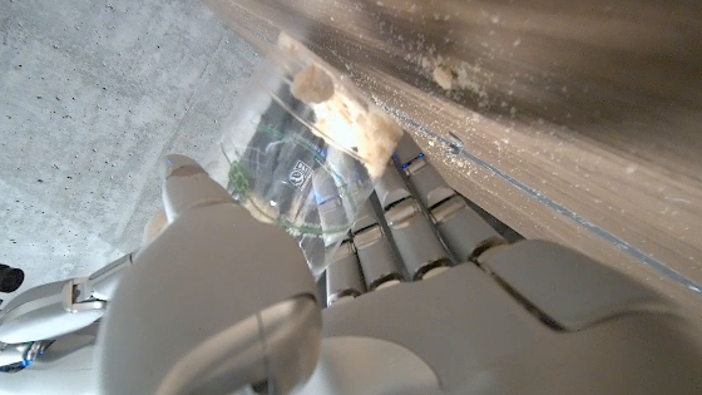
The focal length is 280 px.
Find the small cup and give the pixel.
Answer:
(301,168)

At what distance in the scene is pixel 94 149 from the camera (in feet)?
2.427

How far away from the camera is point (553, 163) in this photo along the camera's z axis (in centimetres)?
16.0

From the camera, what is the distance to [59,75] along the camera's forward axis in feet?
2.066

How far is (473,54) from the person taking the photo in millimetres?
123

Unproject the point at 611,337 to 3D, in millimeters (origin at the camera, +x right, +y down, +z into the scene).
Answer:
(45, 23, 50)

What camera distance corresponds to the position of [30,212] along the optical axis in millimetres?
707

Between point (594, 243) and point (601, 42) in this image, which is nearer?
point (601, 42)

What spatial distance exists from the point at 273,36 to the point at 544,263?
1.398 ft

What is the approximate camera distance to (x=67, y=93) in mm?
651

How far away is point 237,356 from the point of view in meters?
0.044

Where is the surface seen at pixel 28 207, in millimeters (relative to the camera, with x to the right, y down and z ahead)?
(-856, 25, 699)

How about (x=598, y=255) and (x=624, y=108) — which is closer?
(x=624, y=108)

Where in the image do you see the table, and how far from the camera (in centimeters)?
(494, 55), 11.5 centimeters

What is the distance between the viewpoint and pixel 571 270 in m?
0.062

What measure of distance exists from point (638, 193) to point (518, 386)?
0.132 metres

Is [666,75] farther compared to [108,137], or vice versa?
[108,137]

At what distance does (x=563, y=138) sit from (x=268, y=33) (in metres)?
0.384

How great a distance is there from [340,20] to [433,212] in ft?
0.480
